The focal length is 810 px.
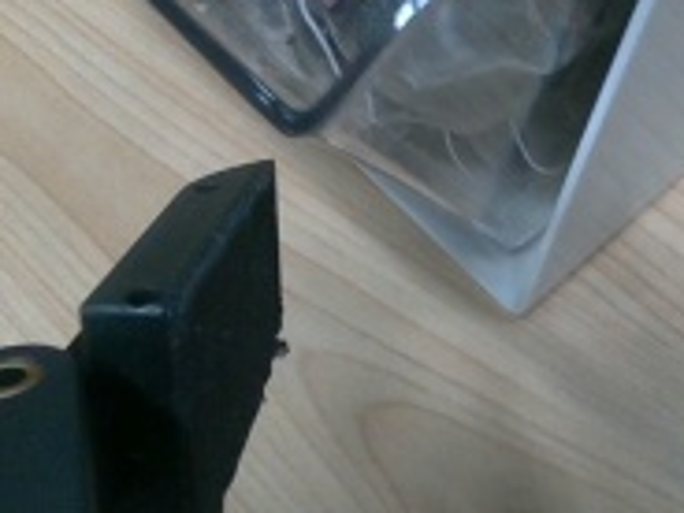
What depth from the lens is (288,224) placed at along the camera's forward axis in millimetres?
165

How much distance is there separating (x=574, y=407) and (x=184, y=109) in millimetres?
105

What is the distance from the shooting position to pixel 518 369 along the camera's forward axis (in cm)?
14.4

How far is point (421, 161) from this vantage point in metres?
0.12

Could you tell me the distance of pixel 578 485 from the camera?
0.437 ft

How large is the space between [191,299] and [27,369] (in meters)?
0.01

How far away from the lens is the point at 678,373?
0.461ft

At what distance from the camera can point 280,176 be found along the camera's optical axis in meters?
0.17

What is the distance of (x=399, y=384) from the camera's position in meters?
0.14

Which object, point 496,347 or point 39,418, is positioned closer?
point 39,418

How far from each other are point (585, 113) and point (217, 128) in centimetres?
8.8

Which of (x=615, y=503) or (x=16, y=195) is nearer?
(x=615, y=503)

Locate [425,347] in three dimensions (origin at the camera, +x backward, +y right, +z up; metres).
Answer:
(-0.148, 0.016, -0.016)

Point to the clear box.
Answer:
(682,53)

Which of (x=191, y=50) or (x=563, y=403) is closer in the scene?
(x=563, y=403)

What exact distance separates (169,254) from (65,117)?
12.2cm

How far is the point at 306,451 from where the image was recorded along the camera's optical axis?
0.14m

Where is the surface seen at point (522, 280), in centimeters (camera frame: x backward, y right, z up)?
(-14.5, 3.3, -0.4)
